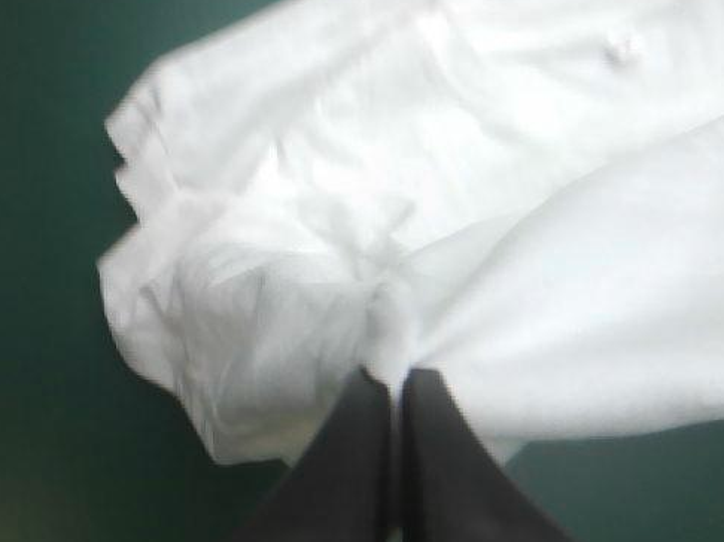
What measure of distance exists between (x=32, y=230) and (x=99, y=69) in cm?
7.1

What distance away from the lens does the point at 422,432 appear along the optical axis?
9.5 centimetres

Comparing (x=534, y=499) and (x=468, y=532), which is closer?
(x=468, y=532)

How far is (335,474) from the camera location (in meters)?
0.086

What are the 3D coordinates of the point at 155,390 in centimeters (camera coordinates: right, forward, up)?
(-7.8, 28.8, -4.5)

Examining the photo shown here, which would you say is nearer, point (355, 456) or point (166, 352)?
point (355, 456)

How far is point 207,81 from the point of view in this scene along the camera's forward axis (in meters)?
0.294

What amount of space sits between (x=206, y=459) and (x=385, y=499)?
200mm

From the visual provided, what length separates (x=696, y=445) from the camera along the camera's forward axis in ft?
0.976

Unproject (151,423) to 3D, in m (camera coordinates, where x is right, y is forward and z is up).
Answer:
(-0.079, 0.285, -0.057)

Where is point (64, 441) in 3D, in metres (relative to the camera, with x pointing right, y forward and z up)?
(-0.109, 0.281, -0.062)

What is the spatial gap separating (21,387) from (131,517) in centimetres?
6.3

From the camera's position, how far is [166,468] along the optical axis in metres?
0.283

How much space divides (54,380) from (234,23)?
0.529ft

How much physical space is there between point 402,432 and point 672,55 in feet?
0.814

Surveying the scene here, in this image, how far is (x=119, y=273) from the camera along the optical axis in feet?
0.928

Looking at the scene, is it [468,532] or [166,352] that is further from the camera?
[166,352]

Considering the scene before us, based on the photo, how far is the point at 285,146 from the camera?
0.285 metres

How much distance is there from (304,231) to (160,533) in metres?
0.122

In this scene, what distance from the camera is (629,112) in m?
0.286

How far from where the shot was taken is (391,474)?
0.106 m
